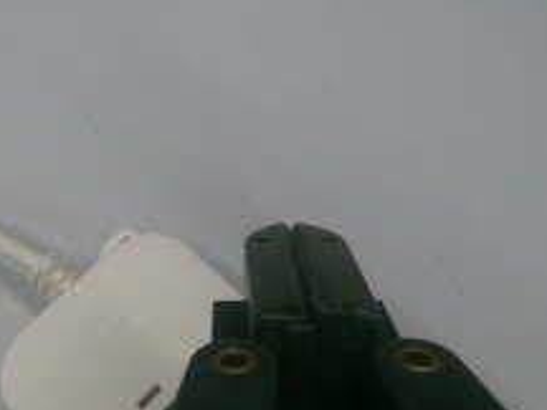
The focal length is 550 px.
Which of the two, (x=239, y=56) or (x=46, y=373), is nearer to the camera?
(x=46, y=373)

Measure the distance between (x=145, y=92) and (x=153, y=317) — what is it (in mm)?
109

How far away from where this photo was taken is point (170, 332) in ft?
0.53

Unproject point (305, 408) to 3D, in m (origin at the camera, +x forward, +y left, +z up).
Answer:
(0.078, -0.004, -0.029)

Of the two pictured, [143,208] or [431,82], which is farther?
[431,82]

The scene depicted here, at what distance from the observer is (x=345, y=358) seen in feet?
0.26

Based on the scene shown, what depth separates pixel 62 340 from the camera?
15.5 centimetres

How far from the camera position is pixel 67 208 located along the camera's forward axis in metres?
0.20

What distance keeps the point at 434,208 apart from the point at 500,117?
5.8 cm

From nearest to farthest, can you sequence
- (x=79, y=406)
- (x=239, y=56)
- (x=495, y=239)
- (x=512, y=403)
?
(x=79, y=406) → (x=512, y=403) → (x=495, y=239) → (x=239, y=56)

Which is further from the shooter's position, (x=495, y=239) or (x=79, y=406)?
(x=495, y=239)

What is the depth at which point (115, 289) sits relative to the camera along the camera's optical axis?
0.16 metres

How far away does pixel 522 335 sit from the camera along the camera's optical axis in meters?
0.21

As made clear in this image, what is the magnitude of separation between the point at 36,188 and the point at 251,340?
0.518 feet

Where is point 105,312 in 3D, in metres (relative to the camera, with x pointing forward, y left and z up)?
(0.160, 0.051, -0.032)

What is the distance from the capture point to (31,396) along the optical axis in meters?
0.15

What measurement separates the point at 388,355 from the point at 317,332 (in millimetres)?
10

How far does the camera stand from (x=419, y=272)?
8.43 inches

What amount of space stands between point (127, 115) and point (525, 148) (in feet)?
0.56

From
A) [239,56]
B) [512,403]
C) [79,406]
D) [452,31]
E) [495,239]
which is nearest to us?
[79,406]

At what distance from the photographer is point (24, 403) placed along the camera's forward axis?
146 millimetres

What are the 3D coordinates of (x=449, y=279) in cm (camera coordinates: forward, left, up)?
(21.4, -6.7, -2.9)

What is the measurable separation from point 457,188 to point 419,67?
0.06 metres
